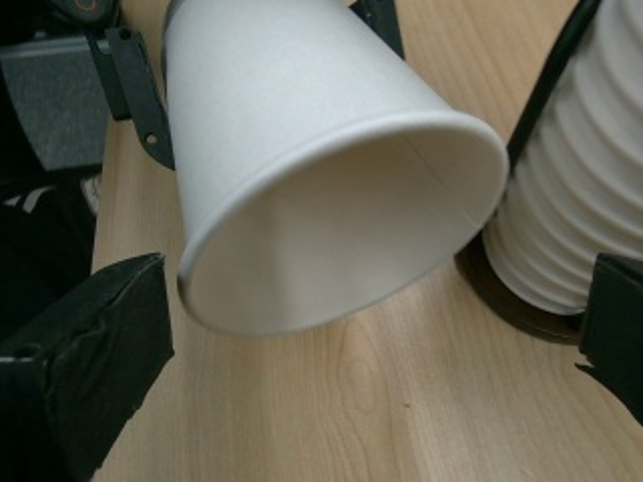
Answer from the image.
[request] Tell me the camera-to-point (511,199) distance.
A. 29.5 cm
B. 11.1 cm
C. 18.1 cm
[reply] C. 18.1 cm
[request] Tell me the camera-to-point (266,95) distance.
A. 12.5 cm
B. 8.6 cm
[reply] B. 8.6 cm
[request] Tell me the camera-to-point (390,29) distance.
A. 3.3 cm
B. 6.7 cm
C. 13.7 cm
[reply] C. 13.7 cm
